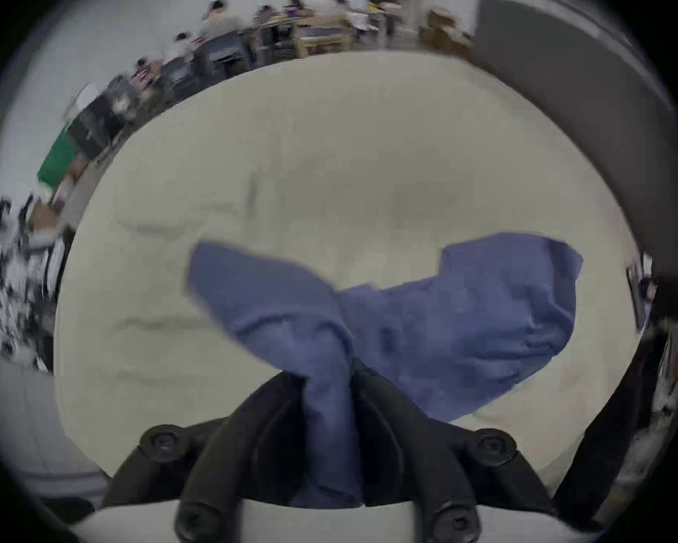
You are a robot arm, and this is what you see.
From the camera, how far is the surface at (x=204, y=312)? No need to be exact. Tell me briefly.
Close to 243 millimeters.

Need depth of the surface at (x=466, y=242) from the camera. No need to be exact. Answer in a sentence.
That's 243 millimeters.

Tell me which of the surface at (x=190, y=380) and the surface at (x=286, y=177) sits nearer to the lens. Tell me briefly.
The surface at (x=190, y=380), it seems.

how far is it the surface at (x=204, y=312) to the surface at (x=195, y=148)
No need to be exact. Tell me briefly.
Somewhere around 442 millimeters.

how far away is the surface at (x=496, y=215) from the surface at (x=466, y=242)
No need to be exact. Tell me briefly.
About 90 millimeters.

How far into the scene is the surface at (x=195, y=148), counting from the camera? No need to be exact. Answer in a sentence.
It's roughly 404 millimeters from the lens.

